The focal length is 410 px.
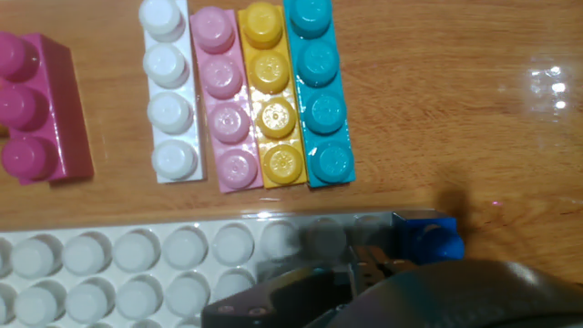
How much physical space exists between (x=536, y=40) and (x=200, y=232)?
0.293m

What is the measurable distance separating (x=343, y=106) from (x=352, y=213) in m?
0.080

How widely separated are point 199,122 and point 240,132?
0.040 metres

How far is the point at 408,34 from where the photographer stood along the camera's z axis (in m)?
0.315

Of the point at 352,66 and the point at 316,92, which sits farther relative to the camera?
the point at 352,66

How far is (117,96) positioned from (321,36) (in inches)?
6.11

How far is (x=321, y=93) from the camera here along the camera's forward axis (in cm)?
26.0

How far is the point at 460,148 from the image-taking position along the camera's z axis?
1.043 feet

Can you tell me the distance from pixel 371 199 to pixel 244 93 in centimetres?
12.3

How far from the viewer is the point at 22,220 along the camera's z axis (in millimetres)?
301

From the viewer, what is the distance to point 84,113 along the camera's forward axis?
0.302 m

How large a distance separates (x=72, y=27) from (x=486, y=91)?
31.4cm

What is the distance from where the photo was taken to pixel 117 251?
0.268 metres

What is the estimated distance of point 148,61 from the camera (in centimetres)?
26.8

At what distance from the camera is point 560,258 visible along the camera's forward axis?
0.322 m

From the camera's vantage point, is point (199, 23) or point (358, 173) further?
point (358, 173)

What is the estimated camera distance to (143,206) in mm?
306

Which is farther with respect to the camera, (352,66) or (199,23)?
(352,66)

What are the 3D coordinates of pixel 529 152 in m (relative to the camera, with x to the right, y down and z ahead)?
(0.180, -0.010, 0.321)

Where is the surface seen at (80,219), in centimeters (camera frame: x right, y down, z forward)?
(-15.9, 3.9, 30.4)

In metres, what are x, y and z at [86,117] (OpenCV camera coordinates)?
(-0.154, -0.036, 0.302)
